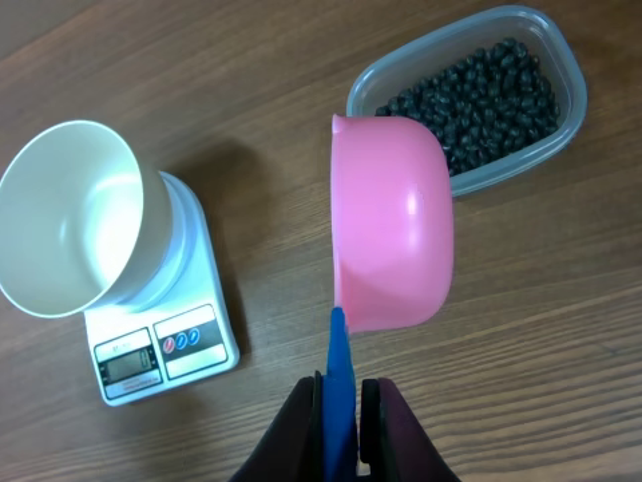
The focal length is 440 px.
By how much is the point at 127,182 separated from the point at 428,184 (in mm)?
387

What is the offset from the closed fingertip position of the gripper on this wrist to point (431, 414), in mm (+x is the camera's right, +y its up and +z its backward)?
(84, -105, -251)

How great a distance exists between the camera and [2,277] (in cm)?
38.8

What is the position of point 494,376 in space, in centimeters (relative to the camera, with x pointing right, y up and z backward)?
(13.7, -10.7, -33.3)

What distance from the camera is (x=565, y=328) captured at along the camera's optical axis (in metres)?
0.321

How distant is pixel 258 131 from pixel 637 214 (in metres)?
0.342

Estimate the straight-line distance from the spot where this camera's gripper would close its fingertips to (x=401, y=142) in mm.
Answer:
66

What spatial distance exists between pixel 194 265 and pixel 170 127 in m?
0.167

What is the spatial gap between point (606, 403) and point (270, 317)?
280 millimetres

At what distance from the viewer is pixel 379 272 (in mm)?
114

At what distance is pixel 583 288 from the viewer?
0.320 m

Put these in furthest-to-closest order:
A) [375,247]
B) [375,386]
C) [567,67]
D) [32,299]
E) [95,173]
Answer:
[95,173] → [32,299] → [567,67] → [375,247] → [375,386]

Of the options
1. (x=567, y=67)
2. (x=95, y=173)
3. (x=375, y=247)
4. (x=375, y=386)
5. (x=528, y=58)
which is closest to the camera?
(x=375, y=386)

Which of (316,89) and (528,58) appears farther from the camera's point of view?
(316,89)

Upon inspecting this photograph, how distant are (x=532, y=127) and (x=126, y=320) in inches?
15.65

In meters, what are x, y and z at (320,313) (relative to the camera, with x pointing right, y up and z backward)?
(0.000, -0.065, -0.390)

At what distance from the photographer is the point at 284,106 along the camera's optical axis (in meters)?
0.437

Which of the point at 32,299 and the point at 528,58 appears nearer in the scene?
the point at 528,58

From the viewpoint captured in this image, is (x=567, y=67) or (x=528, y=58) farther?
(x=528, y=58)

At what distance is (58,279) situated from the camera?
42.1 centimetres

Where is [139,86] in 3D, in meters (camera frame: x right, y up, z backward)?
(-0.206, 0.177, -0.507)

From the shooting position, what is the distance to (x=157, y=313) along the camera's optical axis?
0.421 meters

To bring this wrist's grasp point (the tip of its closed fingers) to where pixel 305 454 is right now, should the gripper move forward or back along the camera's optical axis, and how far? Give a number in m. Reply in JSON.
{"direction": "back", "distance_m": 0.029}

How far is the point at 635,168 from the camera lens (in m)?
0.320

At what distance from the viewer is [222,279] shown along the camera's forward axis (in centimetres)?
43.0

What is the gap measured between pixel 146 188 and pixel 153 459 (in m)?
0.264

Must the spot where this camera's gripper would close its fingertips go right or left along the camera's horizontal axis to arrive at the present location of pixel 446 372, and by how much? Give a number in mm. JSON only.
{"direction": "right", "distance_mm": 96}
